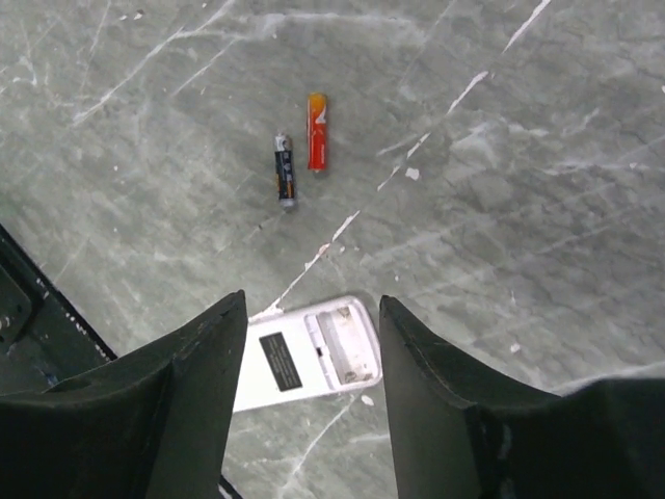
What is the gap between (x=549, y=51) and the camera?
0.717 feet

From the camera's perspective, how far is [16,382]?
15.21 inches

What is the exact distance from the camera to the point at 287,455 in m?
0.312

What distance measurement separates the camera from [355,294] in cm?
27.4

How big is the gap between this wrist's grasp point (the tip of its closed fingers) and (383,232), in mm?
121

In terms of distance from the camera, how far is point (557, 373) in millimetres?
244

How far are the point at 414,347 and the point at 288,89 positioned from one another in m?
0.209

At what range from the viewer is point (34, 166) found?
0.341m

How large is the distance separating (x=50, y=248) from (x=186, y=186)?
0.465 feet

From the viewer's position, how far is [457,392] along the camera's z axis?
0.234ft

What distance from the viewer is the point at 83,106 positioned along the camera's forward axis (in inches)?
12.43

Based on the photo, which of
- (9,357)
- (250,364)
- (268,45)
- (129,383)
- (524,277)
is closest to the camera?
(129,383)

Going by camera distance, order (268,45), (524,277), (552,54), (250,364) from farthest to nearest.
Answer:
(250,364)
(268,45)
(524,277)
(552,54)

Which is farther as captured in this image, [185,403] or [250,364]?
[250,364]

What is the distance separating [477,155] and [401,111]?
0.047m

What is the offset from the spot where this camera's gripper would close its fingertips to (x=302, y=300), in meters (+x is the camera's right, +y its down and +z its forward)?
(-0.012, 0.015, 0.137)

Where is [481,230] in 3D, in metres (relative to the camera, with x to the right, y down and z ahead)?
(0.080, -0.010, 0.244)

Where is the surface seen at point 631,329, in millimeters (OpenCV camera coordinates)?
(152, 40, 228)

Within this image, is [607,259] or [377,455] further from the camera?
[377,455]

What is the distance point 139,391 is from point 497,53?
227 mm

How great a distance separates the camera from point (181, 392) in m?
0.082

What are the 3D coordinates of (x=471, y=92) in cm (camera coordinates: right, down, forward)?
(7.2, -8.2, 23.3)

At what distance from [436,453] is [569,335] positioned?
20.5 centimetres

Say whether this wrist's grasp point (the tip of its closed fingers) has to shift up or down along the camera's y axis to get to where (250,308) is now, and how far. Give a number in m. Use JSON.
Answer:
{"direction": "down", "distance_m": 0.021}

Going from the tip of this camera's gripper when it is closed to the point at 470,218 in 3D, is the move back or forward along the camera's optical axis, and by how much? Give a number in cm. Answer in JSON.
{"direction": "forward", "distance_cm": 9.5}

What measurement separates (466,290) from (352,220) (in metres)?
0.075
